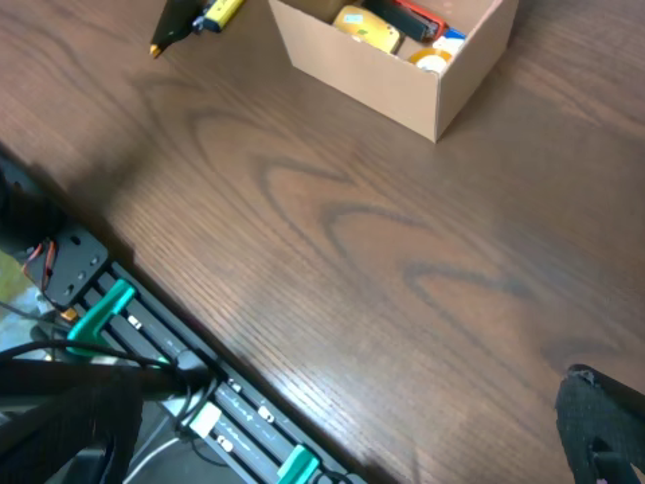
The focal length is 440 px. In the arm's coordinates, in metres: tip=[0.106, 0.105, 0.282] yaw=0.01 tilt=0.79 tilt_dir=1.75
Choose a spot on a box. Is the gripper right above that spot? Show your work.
Box: pixel (419, 96)
Going straight down, the gripper lands at: (402, 399)
Gap right in the picture ≈ 0.028 m
Gap up in the picture ≈ 0.255 m
Picture right, in the arm's axes = (cos(yaw), sin(yaw)) = (cos(0.01), sin(0.01)) = (1.000, 0.010)
Picture up, in the arm's axes = (-sin(yaw), cos(yaw)) = (-0.010, 1.000)
Move = gap right * picture right + gap up * picture up = 0.028 * (1.000, 0.010) + 0.255 * (-0.010, 1.000) = (0.025, 0.255) m
Goal = tip + move = (0.106, 0.105) + (0.025, 0.255) = (0.131, 0.360) m
Length of the move = sqrt(0.025^2 + 0.255^2) = 0.256 m
Lined up (within 0.02 m)? 0.256 >= 0.02, so no
